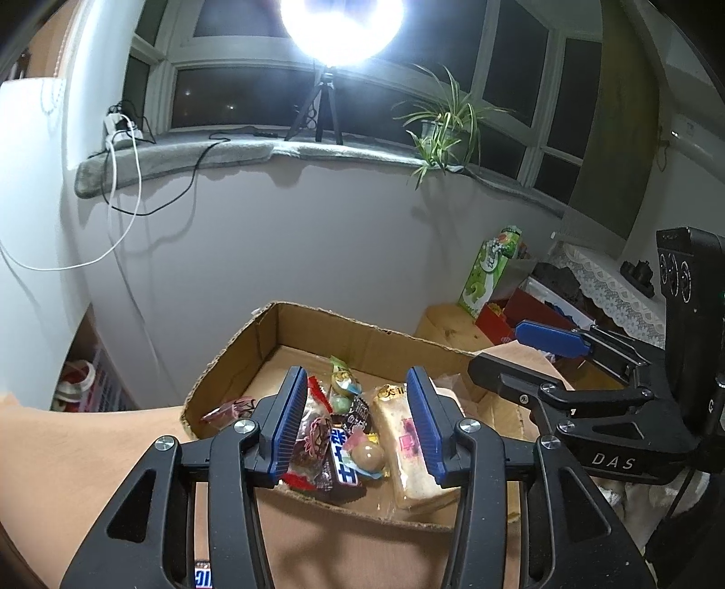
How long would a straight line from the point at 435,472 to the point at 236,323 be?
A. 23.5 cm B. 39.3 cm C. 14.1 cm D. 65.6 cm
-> D.
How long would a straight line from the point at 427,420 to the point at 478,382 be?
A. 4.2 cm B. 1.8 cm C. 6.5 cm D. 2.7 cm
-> C.
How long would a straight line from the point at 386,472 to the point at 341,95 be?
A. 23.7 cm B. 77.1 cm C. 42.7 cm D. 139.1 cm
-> D.
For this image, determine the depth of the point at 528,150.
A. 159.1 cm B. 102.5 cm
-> A.
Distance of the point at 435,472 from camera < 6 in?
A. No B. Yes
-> B.
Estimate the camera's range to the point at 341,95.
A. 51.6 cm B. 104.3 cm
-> B.
